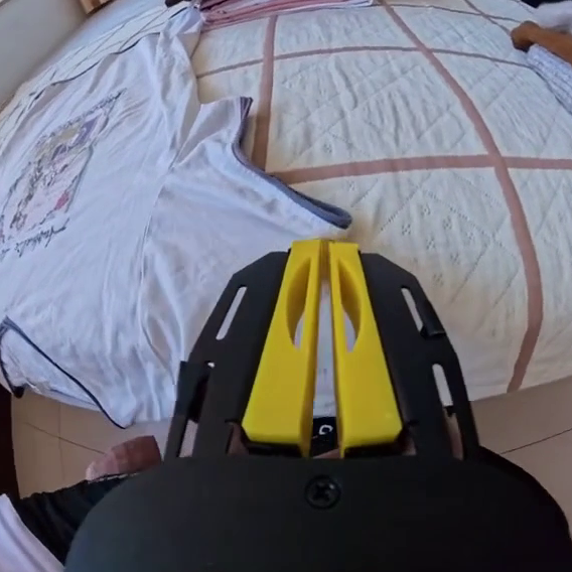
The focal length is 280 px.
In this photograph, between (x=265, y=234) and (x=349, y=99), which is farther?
(x=349, y=99)

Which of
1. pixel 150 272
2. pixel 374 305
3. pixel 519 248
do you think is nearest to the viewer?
pixel 374 305

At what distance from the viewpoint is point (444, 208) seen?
164mm

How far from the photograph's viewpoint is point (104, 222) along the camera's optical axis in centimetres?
21.8

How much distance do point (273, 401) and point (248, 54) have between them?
0.387 m

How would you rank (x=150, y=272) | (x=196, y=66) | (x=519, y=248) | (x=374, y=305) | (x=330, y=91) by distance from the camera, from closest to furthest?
(x=374, y=305), (x=519, y=248), (x=150, y=272), (x=330, y=91), (x=196, y=66)

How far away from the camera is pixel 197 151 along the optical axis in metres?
0.206

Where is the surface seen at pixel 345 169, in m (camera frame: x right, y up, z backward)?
(0.041, 0.083, -0.188)

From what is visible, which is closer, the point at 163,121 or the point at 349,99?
the point at 349,99

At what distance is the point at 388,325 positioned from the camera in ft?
0.261

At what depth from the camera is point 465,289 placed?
0.151 m

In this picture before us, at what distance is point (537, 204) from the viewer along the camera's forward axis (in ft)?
0.484

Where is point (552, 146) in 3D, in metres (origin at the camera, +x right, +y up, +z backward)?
(0.231, 0.127, -0.158)

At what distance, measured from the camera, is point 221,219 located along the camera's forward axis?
0.195 meters

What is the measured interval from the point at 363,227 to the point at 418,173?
0.061m

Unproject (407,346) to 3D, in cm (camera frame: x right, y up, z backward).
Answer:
(3.4, -1.7, -7.3)

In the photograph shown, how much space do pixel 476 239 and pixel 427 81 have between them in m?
0.181

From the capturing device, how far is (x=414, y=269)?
0.160 m

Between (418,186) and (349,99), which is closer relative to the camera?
(418,186)

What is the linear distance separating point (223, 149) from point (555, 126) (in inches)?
12.37

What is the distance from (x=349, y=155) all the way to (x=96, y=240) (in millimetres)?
218

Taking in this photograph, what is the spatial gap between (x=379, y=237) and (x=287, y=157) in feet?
0.310

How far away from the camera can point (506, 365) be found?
0.155 meters
